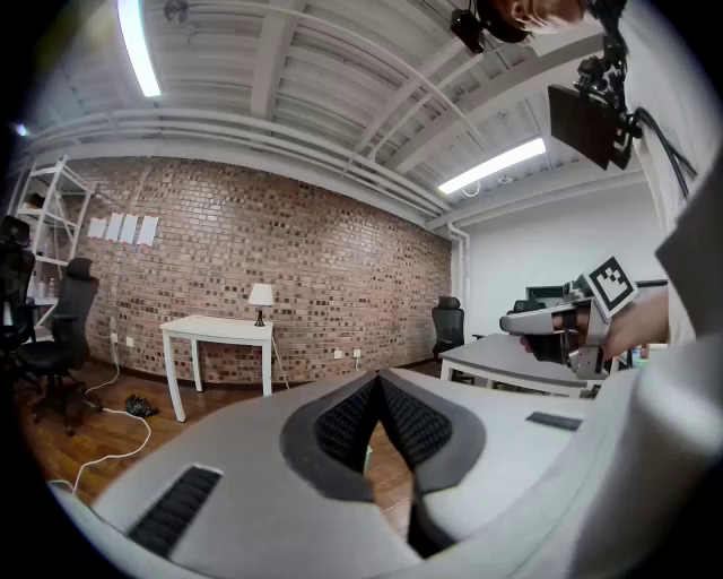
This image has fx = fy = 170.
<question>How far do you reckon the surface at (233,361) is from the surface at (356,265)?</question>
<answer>Approximately 165cm</answer>
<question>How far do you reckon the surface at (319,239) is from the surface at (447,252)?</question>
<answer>Approximately 238cm</answer>
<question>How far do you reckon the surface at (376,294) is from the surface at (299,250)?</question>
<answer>Approximately 106cm</answer>
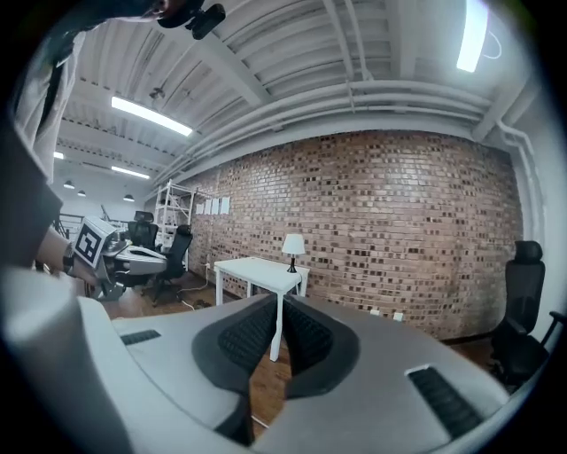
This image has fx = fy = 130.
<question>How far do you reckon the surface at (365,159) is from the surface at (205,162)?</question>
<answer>Approximately 292cm</answer>
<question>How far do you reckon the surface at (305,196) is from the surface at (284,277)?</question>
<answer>Approximately 88cm</answer>
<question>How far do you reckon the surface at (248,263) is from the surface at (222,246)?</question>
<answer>Approximately 89cm</answer>
